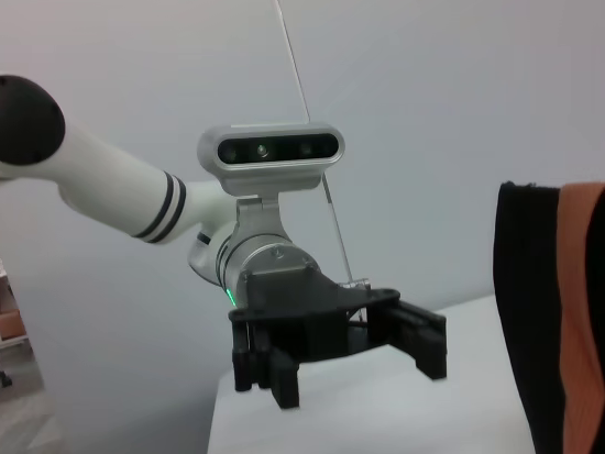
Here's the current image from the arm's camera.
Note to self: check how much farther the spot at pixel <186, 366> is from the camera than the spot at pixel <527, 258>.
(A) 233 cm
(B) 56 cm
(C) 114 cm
B
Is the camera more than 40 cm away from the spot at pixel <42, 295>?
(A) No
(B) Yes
B
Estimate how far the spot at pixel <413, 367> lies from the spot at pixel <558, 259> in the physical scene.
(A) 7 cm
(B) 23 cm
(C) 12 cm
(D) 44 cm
D
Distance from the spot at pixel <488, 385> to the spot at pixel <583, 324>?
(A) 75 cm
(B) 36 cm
B
